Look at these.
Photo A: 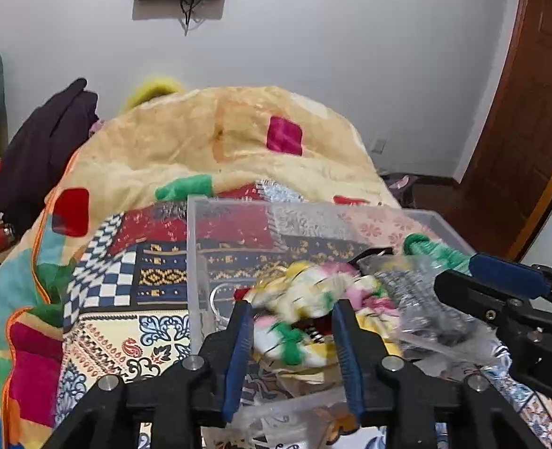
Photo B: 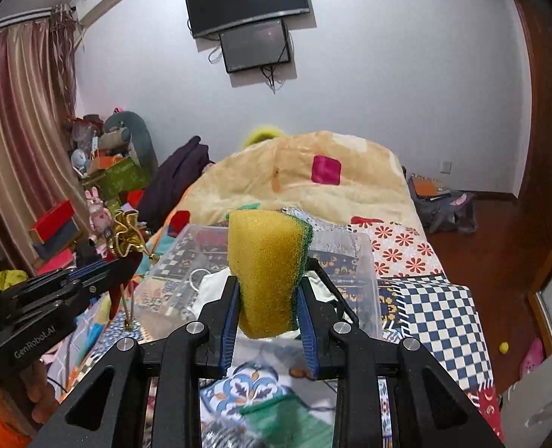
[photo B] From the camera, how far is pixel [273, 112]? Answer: 134.0cm
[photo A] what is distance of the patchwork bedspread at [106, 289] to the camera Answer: 21.5cm
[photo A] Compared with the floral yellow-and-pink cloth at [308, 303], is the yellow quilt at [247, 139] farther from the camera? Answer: yes
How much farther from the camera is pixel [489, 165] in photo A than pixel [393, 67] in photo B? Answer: 64.8cm
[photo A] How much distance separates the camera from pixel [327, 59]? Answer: 129.2cm
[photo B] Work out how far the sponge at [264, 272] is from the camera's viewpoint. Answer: 10.4cm
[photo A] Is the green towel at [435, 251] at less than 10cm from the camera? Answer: no
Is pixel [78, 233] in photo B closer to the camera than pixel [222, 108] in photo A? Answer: no
